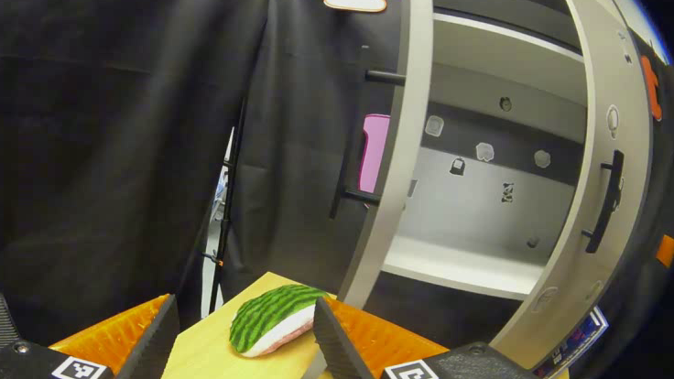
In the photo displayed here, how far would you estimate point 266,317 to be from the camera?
1.517 feet

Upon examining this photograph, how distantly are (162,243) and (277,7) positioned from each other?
74.7cm

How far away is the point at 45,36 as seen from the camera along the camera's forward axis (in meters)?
0.19

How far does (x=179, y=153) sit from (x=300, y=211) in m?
0.35

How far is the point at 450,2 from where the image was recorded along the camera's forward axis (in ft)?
1.71

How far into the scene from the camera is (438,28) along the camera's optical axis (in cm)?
41.6

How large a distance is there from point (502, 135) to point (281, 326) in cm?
65.0

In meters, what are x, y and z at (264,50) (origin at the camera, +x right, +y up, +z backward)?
(-0.166, 0.403, -0.655)

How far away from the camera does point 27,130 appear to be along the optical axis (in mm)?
218

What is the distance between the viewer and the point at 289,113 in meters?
0.70

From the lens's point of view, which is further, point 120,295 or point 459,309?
point 459,309

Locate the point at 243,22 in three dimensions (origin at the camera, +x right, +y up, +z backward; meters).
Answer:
(-0.197, 0.456, -0.569)

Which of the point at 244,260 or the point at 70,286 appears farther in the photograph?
the point at 244,260

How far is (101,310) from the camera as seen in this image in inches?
15.15

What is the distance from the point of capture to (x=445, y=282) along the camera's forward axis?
421 millimetres

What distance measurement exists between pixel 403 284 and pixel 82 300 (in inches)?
26.53

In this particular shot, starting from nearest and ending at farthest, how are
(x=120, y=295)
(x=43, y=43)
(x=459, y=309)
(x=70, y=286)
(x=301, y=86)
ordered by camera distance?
(x=43, y=43) < (x=70, y=286) < (x=120, y=295) < (x=459, y=309) < (x=301, y=86)

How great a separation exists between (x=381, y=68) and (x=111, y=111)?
585 mm

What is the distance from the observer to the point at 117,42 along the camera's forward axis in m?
0.31

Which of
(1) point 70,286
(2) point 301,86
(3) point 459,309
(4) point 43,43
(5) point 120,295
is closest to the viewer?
(4) point 43,43

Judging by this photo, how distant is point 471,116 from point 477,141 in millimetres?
65

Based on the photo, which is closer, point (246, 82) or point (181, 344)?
point (181, 344)

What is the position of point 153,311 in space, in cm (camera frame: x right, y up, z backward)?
(-8.1, -6.8, -10.7)
